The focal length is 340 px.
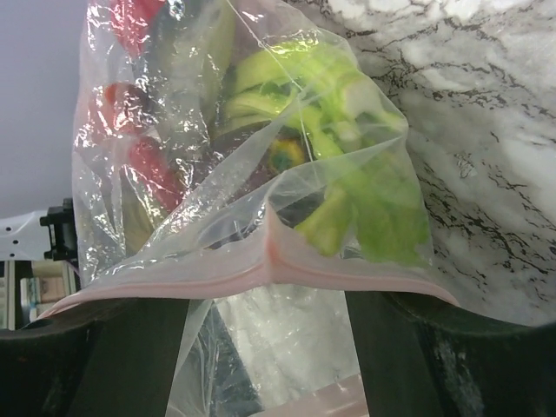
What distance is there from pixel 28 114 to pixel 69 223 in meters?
0.322

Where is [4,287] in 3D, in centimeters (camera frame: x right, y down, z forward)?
(-169.5, 47.7, 207.2)

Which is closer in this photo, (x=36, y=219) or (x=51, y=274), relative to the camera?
(x=36, y=219)

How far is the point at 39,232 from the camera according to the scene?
448 millimetres

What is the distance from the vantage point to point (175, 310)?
0.394 feet

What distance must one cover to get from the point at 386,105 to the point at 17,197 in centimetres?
84.7

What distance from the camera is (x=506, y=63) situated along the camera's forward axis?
12.0cm

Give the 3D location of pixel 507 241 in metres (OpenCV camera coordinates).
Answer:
(0.085, 0.012, 0.126)

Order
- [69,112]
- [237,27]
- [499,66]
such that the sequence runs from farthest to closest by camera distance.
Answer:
[69,112]
[237,27]
[499,66]

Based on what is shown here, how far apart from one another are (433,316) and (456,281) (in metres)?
0.083

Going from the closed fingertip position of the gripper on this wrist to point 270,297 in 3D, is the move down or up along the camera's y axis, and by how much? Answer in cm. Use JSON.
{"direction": "down", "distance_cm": 5.1}

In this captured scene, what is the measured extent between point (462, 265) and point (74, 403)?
139mm

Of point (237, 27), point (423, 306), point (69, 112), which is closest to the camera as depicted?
point (423, 306)

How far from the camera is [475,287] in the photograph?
0.451 ft

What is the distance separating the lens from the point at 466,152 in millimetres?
135

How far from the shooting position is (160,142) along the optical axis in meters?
0.186

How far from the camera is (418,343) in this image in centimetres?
6.6

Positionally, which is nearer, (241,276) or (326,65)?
(241,276)

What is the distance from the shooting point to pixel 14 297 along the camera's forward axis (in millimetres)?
2090

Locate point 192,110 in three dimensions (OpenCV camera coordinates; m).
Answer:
(-0.048, -0.054, 0.185)

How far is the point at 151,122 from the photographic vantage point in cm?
19.1

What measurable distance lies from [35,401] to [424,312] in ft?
0.252

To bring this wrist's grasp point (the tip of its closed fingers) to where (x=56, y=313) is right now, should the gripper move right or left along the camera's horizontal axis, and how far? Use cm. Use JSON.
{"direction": "left", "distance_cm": 4.9}

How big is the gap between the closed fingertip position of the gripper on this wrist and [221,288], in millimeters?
58

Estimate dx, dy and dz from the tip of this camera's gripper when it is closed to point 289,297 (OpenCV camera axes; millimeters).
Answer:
(13, 45, 103)

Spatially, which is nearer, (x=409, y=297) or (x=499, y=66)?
(x=409, y=297)

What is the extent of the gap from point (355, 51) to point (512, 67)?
79mm
